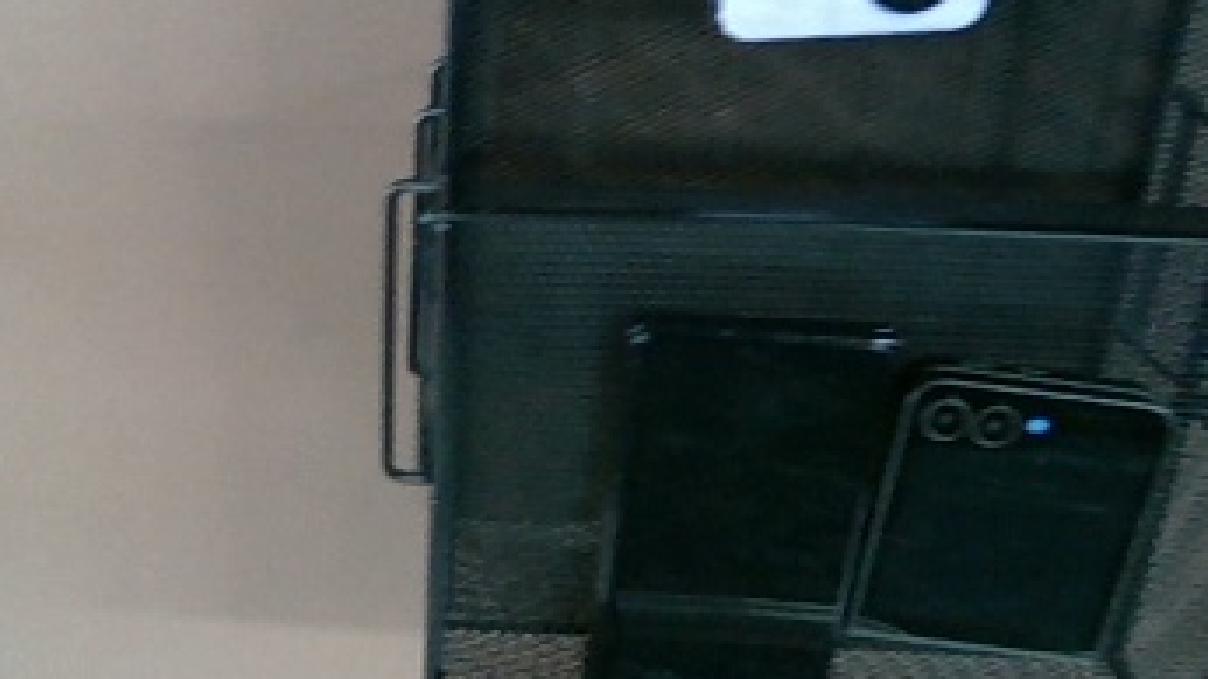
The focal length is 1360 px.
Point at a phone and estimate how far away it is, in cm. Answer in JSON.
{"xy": [1024, 477], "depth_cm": 36.4}
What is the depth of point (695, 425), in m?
0.37
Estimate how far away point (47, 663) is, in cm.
58.1
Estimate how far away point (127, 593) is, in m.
0.56
